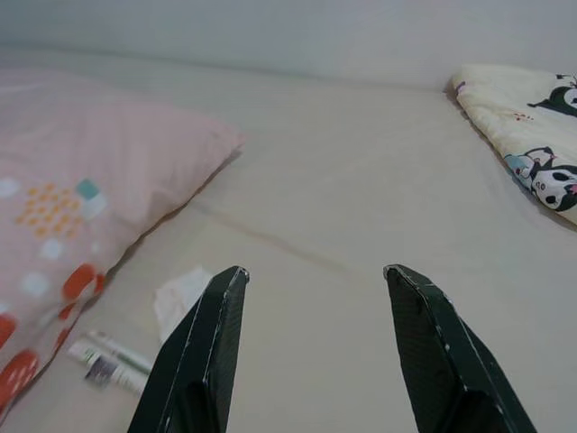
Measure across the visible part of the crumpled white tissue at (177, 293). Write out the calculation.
True size ≈ 8.5 cm
Edge pixels: (157, 320), (199, 266)
Size in pixels = √((199 - 157)² + (320 - 266)²) = 68 px
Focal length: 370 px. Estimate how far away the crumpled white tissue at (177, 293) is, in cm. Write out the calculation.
Distance = focal length · true size / size in pixels = 370 · 8.5 / 68 = 46.2 cm
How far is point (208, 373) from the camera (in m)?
0.068
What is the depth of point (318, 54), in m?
0.903
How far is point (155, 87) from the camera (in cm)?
80.4
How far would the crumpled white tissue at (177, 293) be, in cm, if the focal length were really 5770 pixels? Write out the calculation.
Distance = focal length · true size / size in pixels = 5770 · 8.5 / 68 = 721.2 cm
